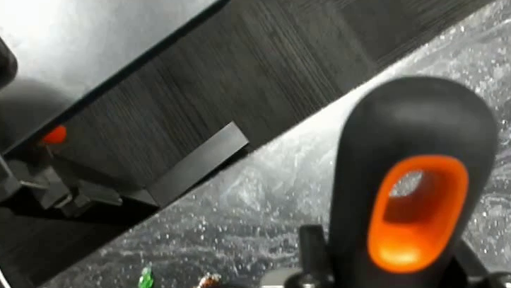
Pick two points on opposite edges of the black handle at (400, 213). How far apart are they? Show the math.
True size ≈ 3.7 cm
Opposite edges: (333, 184), (460, 239)
Size in pixels = √((460 − 333)² + (239 − 184)²) = 138 px
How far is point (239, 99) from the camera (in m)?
1.433
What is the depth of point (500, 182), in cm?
35.8
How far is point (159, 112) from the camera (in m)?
1.428
